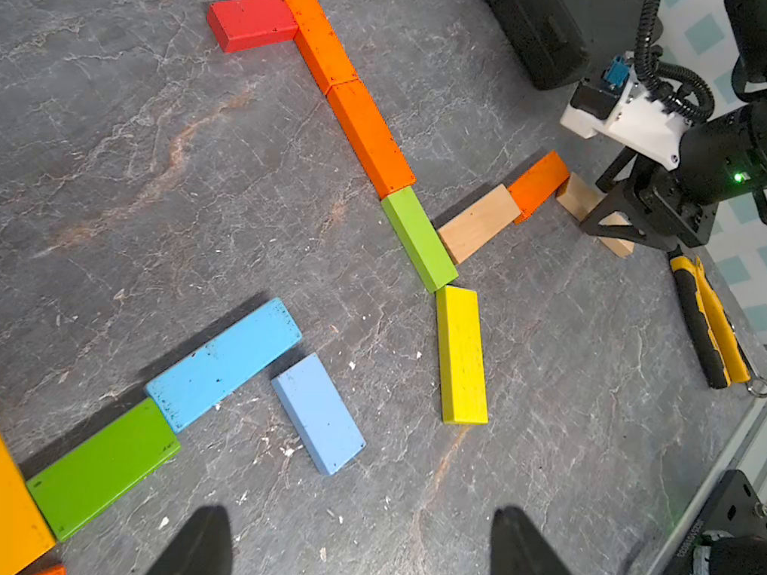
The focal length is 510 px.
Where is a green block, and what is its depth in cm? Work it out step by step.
Pixel: (76, 487)
Endpoints: (84, 442), (123, 494)
Size in the image = sqrt((123 - 84)**2 + (494 - 442)**2) = 65 px
True size ~ 2.9 cm
Distance = focal length * true size / size in the image = 510 * 2.9 / 65 = 22.8 cm
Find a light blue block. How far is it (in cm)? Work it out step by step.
Pixel: (192, 387)
Endpoints: (160, 409), (290, 316)
Size in the image = sqrt((290 - 160)**2 + (409 - 316)**2) = 160 px
True size ~ 8.4 cm
Distance = focal length * true size / size in the image = 510 * 8.4 / 160 = 26.8 cm
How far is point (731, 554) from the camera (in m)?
0.372
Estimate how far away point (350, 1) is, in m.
0.444
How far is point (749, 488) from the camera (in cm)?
44.6
